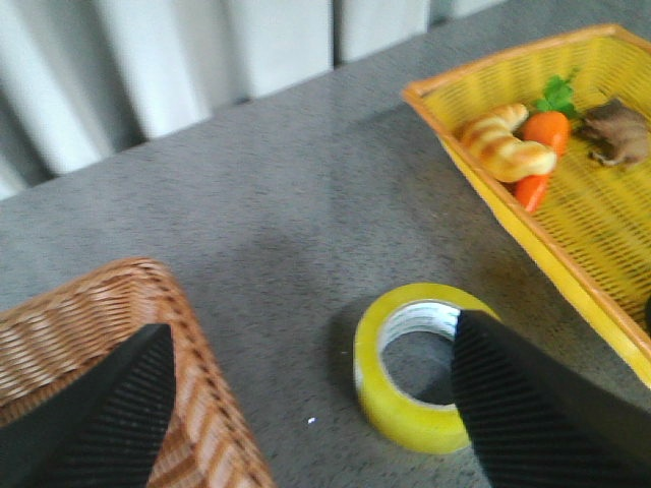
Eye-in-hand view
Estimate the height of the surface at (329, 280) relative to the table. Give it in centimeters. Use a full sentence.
The surface at (329, 280) is 0.0 cm above the table.
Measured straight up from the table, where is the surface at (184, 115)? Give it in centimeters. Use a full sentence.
The surface at (184, 115) is 1.6 cm above the table.
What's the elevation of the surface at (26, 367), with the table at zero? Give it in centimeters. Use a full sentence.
Relative to the table, the height of the surface at (26, 367) is 3.7 cm.
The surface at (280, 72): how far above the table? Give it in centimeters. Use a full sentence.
Measured up from the table, the surface at (280, 72) is at 1.9 cm.
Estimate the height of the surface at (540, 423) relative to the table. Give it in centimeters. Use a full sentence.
Relative to the table, the height of the surface at (540, 423) is 29.8 cm.
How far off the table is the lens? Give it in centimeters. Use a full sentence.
The lens's height over the table is 38.0 cm.
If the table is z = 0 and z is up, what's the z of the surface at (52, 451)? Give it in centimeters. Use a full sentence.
The surface at (52, 451) is 31.3 cm above the table.
